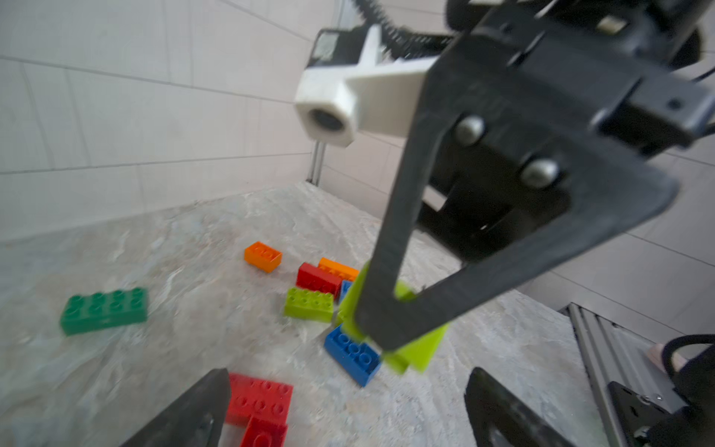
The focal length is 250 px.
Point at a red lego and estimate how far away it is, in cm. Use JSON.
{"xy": [316, 280], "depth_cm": 35.1}
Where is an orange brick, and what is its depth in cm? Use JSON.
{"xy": [259, 255], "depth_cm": 37.1}
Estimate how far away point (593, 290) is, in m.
0.498
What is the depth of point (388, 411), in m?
0.248
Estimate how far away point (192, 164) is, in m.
0.488
